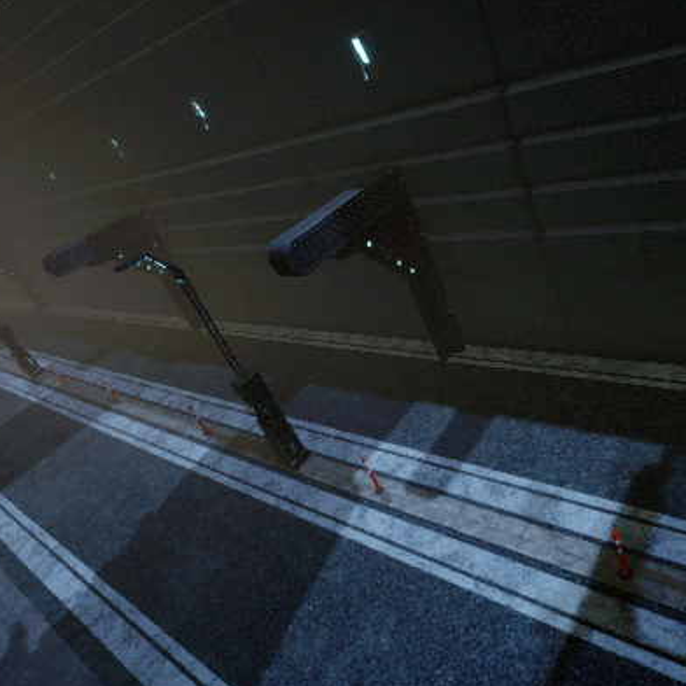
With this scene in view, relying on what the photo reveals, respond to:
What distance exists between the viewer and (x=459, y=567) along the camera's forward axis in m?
9.06

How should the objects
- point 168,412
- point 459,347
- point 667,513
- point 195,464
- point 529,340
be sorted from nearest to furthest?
1. point 667,513
2. point 529,340
3. point 459,347
4. point 195,464
5. point 168,412

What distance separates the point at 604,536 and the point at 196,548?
8012 mm

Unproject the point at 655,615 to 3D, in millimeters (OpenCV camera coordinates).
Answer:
(4132, 3576, 7152)

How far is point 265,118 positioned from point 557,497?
1100 centimetres

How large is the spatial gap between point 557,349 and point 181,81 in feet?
39.5

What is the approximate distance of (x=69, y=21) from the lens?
1653 cm

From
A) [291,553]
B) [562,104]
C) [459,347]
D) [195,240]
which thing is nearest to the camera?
[562,104]

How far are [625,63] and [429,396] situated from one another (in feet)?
26.0

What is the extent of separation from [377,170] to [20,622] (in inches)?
465

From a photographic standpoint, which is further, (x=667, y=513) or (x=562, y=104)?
(x=562, y=104)

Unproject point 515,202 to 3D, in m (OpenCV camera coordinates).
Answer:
(3.40, -2.78, 10.46)

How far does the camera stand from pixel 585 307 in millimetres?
11155

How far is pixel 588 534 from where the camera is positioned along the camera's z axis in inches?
334

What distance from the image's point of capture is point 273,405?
12305 millimetres

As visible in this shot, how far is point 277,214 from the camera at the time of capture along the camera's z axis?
637 inches

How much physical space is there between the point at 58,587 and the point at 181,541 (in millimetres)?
2826

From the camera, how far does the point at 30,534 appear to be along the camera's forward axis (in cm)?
1546

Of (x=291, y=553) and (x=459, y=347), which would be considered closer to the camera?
(x=291, y=553)

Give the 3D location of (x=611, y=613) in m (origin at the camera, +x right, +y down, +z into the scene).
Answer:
(3.65, 3.64, 7.41)

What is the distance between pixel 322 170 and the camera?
13.6 meters

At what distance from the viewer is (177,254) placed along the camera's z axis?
69.9 ft

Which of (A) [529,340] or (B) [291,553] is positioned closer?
(B) [291,553]
